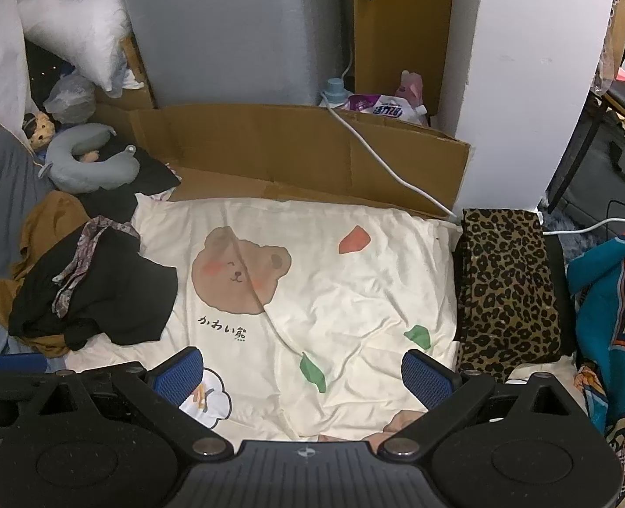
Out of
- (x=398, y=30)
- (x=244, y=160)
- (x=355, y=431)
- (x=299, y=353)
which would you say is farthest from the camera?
(x=244, y=160)

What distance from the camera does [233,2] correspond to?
468mm

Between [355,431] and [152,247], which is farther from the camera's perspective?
[152,247]

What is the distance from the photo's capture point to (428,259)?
637 mm

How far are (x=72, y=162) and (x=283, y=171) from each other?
56.0 centimetres

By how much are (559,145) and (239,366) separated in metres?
0.693

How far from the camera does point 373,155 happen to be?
2.141ft

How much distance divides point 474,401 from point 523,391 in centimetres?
1.6

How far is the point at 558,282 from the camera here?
0.546m

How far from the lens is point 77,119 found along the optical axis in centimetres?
69.1

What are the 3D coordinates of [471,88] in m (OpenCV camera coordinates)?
(0.255, -0.271, 0.436)

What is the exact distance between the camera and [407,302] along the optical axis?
59.2 centimetres

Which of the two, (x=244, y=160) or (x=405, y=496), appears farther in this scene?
(x=244, y=160)

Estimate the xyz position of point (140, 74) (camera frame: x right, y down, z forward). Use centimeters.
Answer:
(-44.3, -47.7, 67.4)

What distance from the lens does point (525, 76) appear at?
0.375 metres

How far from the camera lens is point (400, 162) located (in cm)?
63.8

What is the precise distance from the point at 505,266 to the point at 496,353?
16.2cm

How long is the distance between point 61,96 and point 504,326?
1.120 meters

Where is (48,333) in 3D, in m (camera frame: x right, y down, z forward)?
(-0.559, 0.156, 0.506)

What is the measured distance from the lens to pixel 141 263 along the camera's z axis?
2.015 ft

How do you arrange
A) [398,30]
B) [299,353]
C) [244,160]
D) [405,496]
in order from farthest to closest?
[244,160], [398,30], [299,353], [405,496]

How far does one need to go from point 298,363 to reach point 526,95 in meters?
0.588

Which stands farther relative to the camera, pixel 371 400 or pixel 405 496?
pixel 371 400
